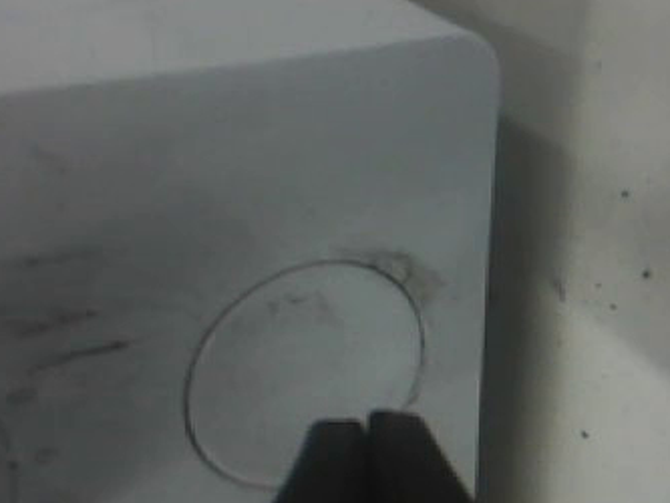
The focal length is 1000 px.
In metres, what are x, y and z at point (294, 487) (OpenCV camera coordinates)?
(-0.004, 0.023, 0.098)

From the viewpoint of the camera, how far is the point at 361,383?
146mm

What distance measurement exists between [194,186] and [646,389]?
0.232ft

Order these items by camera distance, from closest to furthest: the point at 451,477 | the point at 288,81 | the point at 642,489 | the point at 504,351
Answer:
the point at 451,477
the point at 288,81
the point at 642,489
the point at 504,351

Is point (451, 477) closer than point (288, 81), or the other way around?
point (451, 477)

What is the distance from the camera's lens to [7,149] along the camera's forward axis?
11.3 cm

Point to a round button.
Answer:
(308, 359)

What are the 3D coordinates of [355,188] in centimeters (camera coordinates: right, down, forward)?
(0.3, -0.8, 13.3)

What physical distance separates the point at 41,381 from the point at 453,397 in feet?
0.21

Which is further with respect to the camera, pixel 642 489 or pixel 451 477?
pixel 642 489

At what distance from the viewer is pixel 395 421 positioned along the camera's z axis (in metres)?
0.12

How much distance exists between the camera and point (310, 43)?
5.04 inches

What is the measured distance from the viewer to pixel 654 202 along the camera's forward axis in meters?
0.13

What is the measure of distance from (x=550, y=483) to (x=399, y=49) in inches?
3.32

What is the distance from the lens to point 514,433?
0.18 meters

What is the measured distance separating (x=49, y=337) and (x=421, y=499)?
0.172ft

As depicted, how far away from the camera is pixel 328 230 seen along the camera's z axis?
134 millimetres

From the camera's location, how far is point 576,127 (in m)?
0.15
